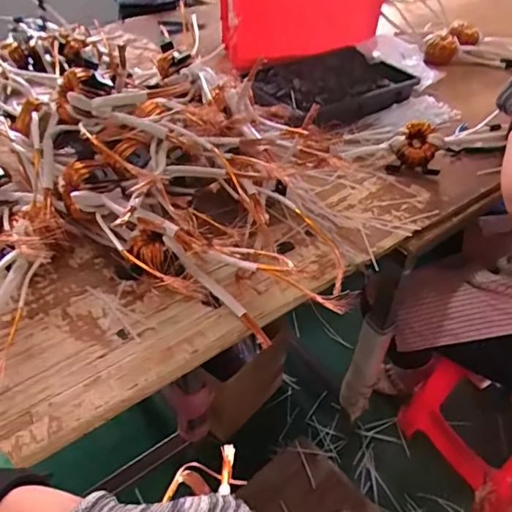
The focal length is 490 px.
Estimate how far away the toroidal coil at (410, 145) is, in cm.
95.3
